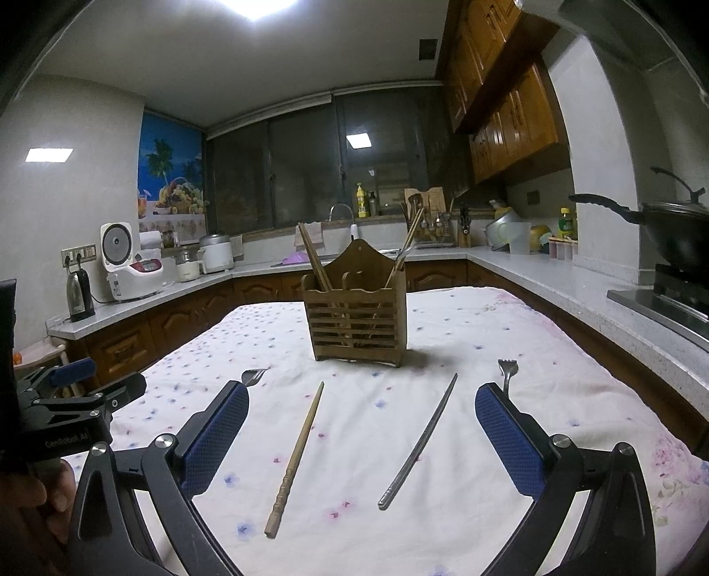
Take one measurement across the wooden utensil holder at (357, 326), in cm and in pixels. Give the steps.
Actual span ≈ 18.7 cm
Opposite edges: (353, 241), (354, 359)
Apparent span = √((354 − 353)² + (359 − 241)²) = 118 px
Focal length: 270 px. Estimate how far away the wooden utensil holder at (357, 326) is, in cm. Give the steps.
Depth = focal length × actual span / apparent span = 270 × 18.7 / 118 = 42.8 cm
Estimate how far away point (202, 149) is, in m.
2.042
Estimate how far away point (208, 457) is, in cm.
6.8
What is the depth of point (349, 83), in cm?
171.9
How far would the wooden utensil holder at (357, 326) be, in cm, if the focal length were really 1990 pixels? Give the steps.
Depth = focal length × actual span / apparent span = 1990 × 18.7 / 118 = 315.4 cm
